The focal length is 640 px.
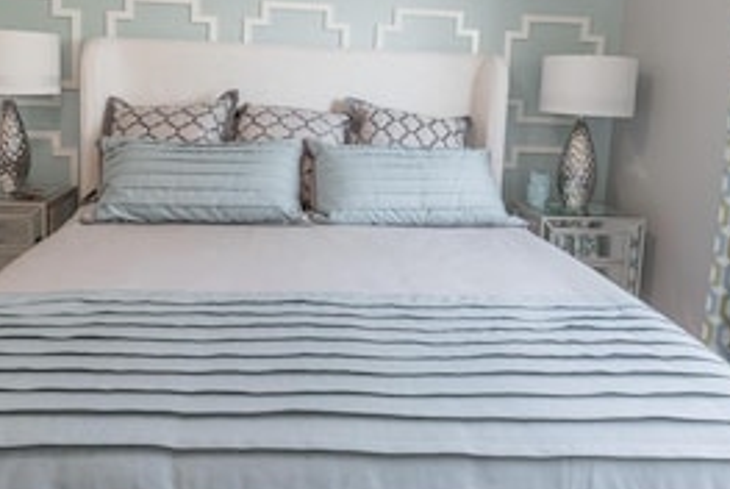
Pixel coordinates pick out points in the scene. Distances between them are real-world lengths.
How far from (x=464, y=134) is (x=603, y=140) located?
0.88 meters

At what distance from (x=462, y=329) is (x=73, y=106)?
2309mm

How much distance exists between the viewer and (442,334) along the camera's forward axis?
1444mm

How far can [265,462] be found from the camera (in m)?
0.99

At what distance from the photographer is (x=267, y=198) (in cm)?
232

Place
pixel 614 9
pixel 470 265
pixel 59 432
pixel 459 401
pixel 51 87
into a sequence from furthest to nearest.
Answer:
pixel 614 9 → pixel 51 87 → pixel 470 265 → pixel 459 401 → pixel 59 432

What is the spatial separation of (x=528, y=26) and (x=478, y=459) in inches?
101

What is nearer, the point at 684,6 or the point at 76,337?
the point at 76,337

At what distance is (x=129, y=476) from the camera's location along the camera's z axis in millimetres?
945

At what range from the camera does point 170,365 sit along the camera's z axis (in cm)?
122

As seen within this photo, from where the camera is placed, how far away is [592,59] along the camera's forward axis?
2728 mm

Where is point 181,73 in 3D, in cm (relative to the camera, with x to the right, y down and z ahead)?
(-84, -79, 278)

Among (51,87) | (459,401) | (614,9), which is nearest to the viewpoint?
(459,401)

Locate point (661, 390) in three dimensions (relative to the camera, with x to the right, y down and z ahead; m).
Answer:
(0.52, 0.24, 1.25)

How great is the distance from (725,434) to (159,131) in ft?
6.96

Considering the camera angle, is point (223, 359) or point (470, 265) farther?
point (470, 265)

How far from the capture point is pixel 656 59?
9.49 feet

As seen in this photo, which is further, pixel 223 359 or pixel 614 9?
pixel 614 9

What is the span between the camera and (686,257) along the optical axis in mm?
2829

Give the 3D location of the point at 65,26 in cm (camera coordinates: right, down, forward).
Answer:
(-141, -103, 279)

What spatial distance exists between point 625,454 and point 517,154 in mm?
2363

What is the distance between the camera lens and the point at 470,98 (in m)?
3.00

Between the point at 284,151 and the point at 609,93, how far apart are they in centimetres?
143
